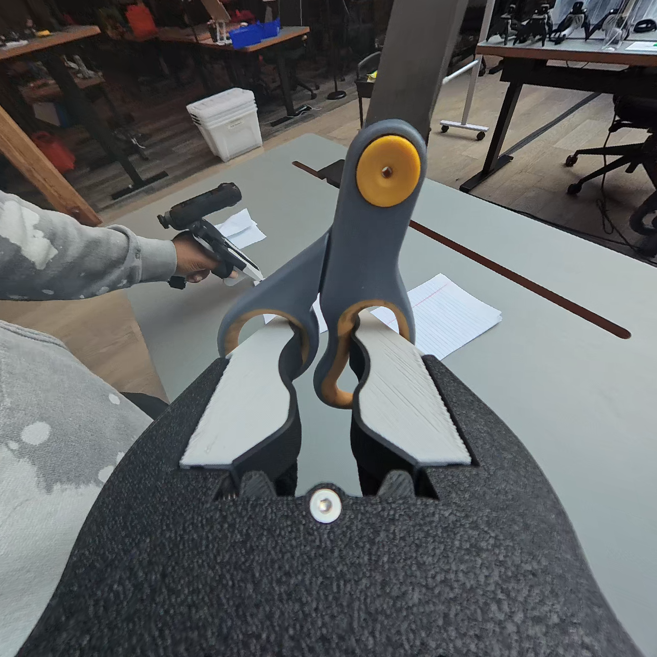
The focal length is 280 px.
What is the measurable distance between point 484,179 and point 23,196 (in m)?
4.17

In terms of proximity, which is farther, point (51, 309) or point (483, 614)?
point (51, 309)

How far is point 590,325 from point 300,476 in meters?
0.48

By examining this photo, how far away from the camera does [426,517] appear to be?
5.0 centimetres

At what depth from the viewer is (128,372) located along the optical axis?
1428 millimetres

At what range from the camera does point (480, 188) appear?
76.82 inches

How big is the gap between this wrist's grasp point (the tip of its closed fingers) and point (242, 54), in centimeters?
458.0

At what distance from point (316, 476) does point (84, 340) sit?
1.89 metres

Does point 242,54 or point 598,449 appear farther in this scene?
point 242,54

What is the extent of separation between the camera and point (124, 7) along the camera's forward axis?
13.212 feet

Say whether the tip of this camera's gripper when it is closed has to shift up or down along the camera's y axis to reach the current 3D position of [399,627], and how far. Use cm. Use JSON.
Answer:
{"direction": "down", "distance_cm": 5.6}

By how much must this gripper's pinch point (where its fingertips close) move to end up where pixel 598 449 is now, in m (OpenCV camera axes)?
(0.318, 0.157, 0.172)

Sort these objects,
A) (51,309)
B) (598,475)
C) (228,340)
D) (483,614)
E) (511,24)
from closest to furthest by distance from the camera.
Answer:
(483,614) → (228,340) → (598,475) → (511,24) → (51,309)

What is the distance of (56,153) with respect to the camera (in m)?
3.13

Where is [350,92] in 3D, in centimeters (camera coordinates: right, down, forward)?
(28.4, -308.1, 360.0)

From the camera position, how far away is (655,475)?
304 millimetres

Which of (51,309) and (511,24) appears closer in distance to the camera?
(511,24)

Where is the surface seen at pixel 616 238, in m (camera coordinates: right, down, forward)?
(1.568, -0.491, 1.502)

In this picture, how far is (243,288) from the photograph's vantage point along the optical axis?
0.57m

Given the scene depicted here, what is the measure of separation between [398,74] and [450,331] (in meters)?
0.42

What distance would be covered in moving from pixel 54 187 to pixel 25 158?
0.678ft

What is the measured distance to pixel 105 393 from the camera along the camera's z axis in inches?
9.45

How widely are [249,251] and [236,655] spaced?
26.21 inches

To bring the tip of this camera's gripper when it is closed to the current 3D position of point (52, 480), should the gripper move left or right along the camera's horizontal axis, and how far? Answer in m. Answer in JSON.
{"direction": "left", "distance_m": 0.163}

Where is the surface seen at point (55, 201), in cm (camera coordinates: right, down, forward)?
(-210.5, -97.7, 212.4)

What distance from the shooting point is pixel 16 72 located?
9.900 ft

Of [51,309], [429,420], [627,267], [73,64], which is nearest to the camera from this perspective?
[429,420]
